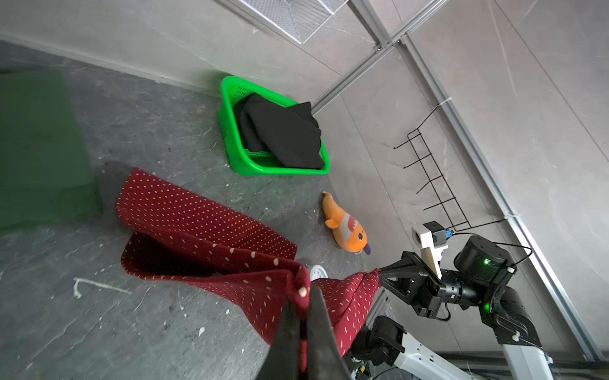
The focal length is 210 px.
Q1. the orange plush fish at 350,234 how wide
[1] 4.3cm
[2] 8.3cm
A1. 2

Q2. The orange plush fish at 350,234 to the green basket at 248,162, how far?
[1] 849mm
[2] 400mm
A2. 2

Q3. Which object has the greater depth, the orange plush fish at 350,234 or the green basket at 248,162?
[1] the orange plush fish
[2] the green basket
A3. 1

